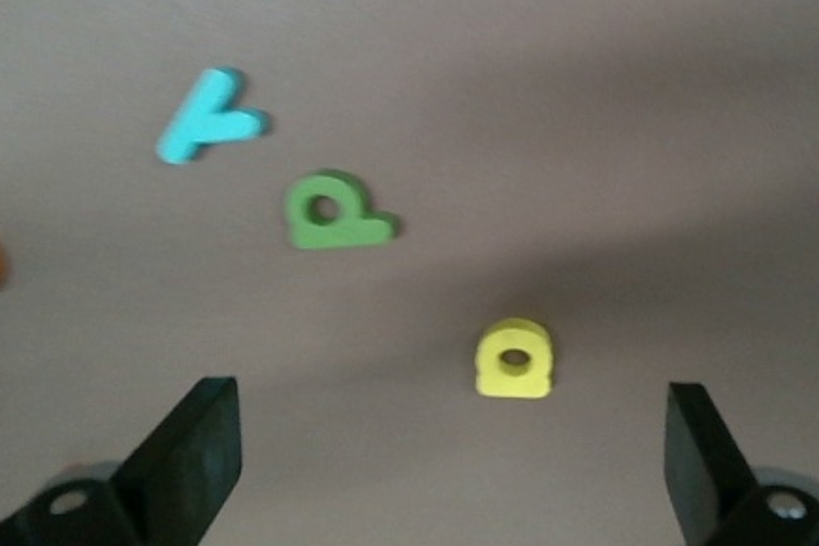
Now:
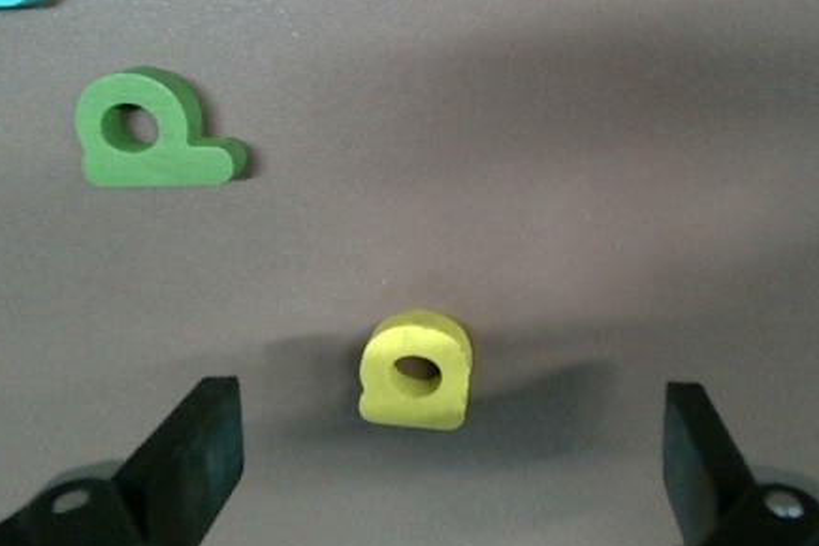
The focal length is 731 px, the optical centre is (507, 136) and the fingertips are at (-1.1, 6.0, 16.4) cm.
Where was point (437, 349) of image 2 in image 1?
[528, 343]
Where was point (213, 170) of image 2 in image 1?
[376, 233]
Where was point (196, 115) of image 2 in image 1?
[363, 199]
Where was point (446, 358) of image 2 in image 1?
[534, 349]
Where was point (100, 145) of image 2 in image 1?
[301, 222]
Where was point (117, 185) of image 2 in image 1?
[314, 247]
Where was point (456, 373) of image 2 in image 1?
[542, 359]
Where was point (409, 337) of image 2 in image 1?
[508, 337]
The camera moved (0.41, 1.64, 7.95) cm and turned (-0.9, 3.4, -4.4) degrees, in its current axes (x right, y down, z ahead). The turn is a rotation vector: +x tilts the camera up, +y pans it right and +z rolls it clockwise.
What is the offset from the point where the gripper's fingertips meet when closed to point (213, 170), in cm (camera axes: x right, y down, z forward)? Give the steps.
Match in image 1: (376, 233)
Lens distortion: small
Without the rotation = (376, 233) rotated by (0.9, -3.4, 4.4) degrees = (324, 210)
Parallax in x = 324 - 213 = 111 px
Pixels from centre = 324 - 507 = -183 px
Depth = (focal length * move right - pixels from centre * move ahead) / parallax = (731 * 0.41 - (-183) * 7.95) / 111 = (299.71 - (-1454.85)) / 111 = 1754.56 / 111 = 15.8 cm
Right of the camera = (x - centre x) * depth / focal length = (213 - 507) * 15.8 / 731 = -6.4 cm
Down from the camera = (y - centre y) * depth / focal length = (170 - 136) * 15.8 / 731 = 0.7 cm
From the fingertips = (right, down, depth) - fingertips = (-6.4, 0.7, 15.8) - (-1.1, 6.0, 16.4) = (-5.3, -5.3, -0.6) cm
Would the fingertips close on that exact spot? no
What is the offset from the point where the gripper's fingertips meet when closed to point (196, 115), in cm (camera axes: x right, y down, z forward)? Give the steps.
Match in image 1: (363, 199)
Lens distortion: small
Without the rotation = (363, 199) rotated by (0.9, -3.4, 4.4) degrees = (314, 175)
Parallax in x = 314 - 196 = 118 px
Pixels from centre = 314 - 507 = -193 px
Depth = (focal length * move right - pixels from centre * move ahead) / parallax = (731 * 0.41 - (-193) * 7.95) / 118 = (299.71 - (-1534.35)) / 118 = 1834.06 / 118 = 15.5 cm
Right of the camera = (x - centre x) * depth / focal length = (196 - 507) * 15.5 / 731 = -6.6 cm
Down from the camera = (y - centre y) * depth / focal length = (115 - 136) * 15.5 / 731 = -0.4 cm
From the fingertips = (right, down, depth) - fingertips = (-6.6, -0.4, 15.5) - (-1.1, 6.0, 16.4) = (-5.5, -6.4, -0.9) cm
Would the fingertips close on that exact spot? no
